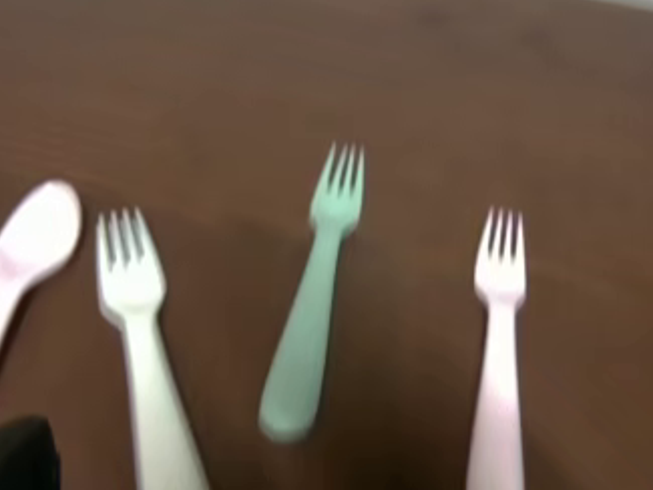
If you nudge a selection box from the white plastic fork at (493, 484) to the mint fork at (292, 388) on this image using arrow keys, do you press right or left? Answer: left
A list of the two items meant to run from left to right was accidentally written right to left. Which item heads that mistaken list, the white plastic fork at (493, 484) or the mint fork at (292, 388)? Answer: the white plastic fork
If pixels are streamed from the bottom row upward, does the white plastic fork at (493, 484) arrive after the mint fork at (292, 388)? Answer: no
